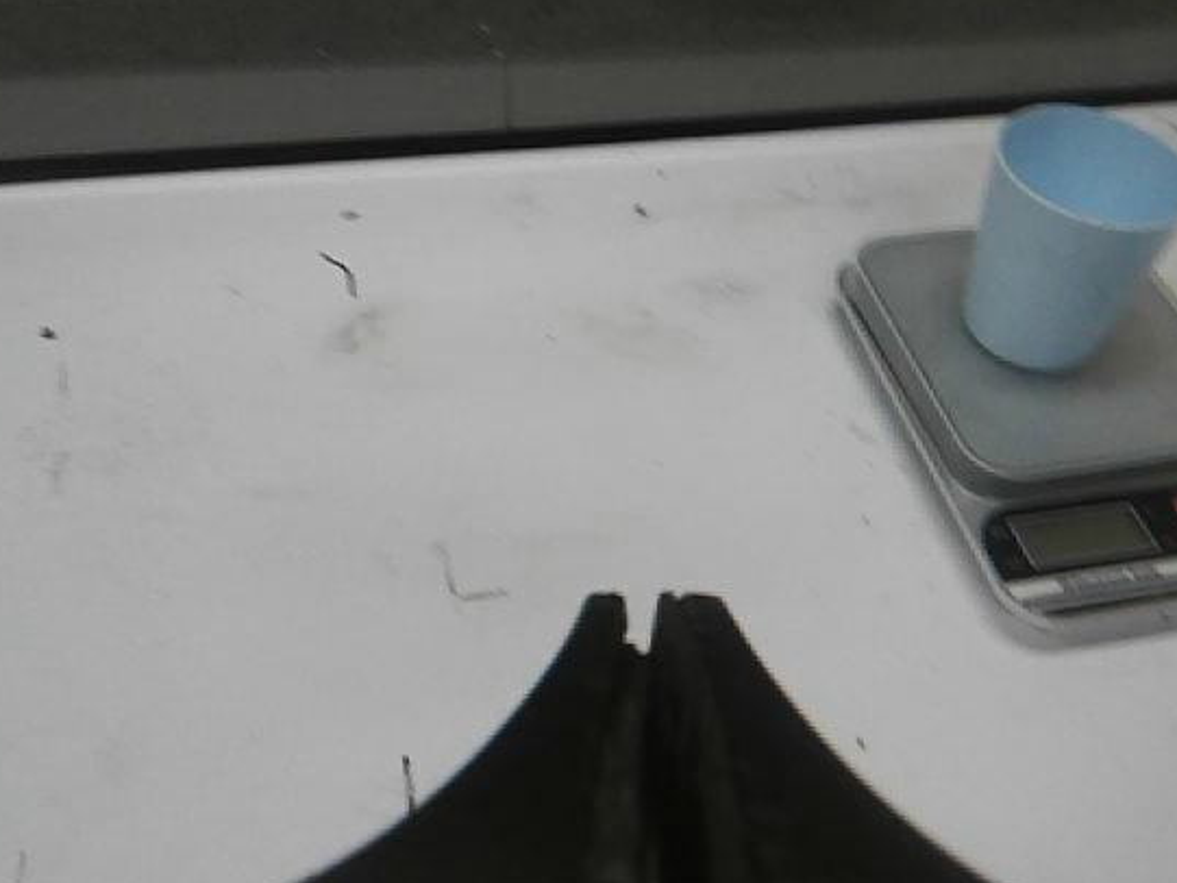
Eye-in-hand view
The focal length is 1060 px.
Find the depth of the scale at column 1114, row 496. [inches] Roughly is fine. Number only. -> 17
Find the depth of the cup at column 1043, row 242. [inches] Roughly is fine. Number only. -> 16
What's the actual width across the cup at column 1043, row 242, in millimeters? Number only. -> 66
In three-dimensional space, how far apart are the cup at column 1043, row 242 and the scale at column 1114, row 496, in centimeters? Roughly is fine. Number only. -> 11
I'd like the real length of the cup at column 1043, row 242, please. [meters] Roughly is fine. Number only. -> 0.10
